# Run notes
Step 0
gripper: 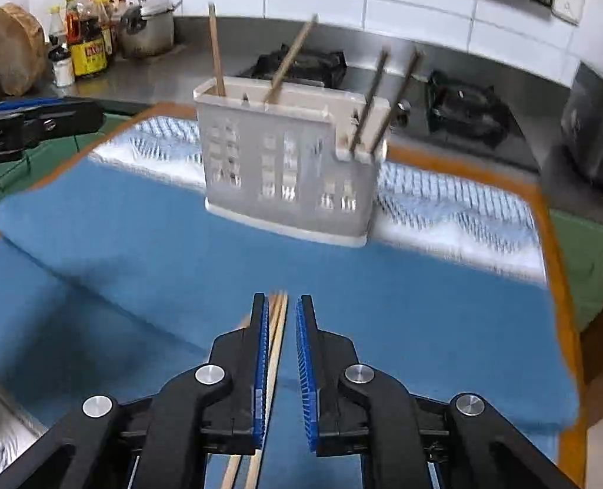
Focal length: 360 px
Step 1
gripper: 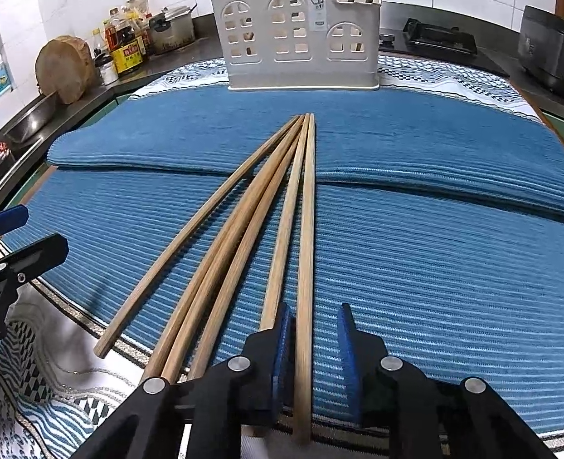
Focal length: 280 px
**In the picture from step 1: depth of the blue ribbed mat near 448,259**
It's roughly 13.4 centimetres from the lens.

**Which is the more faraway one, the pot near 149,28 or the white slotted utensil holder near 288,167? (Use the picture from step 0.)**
My answer is the pot.

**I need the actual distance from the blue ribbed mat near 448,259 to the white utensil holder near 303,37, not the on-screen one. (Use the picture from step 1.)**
About 26.5 centimetres.

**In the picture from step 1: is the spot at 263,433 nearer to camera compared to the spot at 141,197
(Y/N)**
Y

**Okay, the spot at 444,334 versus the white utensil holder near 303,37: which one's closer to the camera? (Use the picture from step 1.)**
The spot at 444,334, it seems.

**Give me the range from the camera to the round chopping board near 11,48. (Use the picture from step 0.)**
That's 67.9 centimetres.

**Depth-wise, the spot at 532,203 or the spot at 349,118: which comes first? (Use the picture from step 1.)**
Going with the spot at 532,203.

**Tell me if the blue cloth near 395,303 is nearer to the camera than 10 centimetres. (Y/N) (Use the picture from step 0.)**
N

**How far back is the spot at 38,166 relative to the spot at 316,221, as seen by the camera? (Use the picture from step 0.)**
Approximately 39.2 centimetres.

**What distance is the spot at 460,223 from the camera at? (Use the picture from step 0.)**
Maybe 42.5 centimetres.

